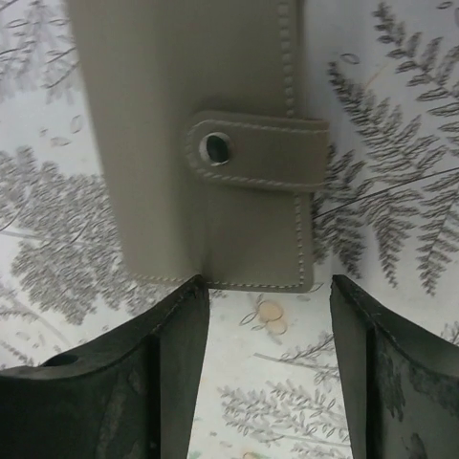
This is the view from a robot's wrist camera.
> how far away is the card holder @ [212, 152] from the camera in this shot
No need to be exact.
~0.12 m
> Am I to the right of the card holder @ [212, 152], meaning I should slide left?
Yes
